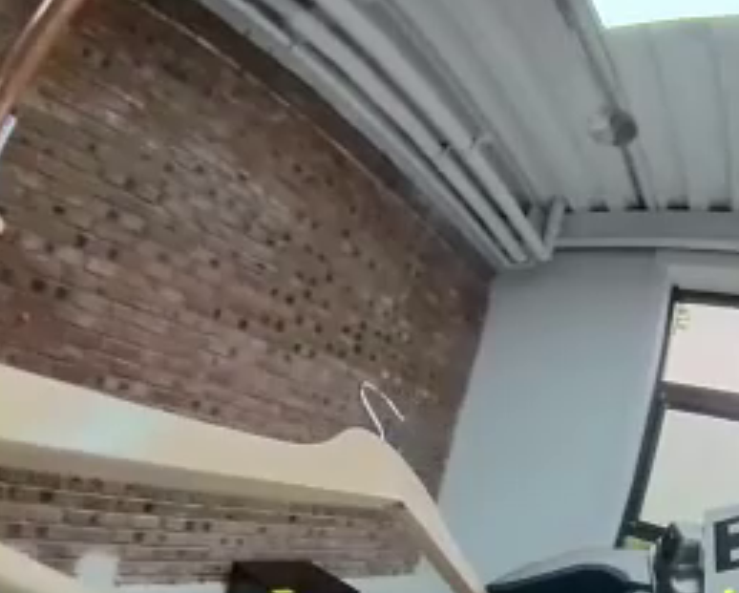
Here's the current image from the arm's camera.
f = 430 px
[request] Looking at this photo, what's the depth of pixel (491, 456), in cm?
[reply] Approximately 251.2 centimetres.
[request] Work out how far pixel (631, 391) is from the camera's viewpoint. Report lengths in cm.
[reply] About 216.9 centimetres.
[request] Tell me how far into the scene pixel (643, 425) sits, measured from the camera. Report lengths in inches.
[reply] Pixel (643, 425) sits about 81.3 inches away.
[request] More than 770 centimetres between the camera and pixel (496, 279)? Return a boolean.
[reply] false
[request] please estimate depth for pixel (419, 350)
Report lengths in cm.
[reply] I'd estimate 248.7 centimetres.
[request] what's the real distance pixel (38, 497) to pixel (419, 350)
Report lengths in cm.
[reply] ~196.0 centimetres
